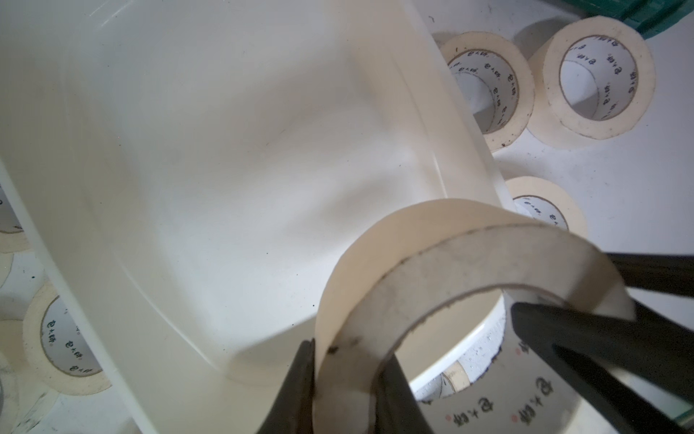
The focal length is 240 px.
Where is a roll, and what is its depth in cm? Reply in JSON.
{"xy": [598, 47], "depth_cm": 25.2}
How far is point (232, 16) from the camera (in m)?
0.267
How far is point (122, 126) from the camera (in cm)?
26.6
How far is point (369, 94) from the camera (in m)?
0.267
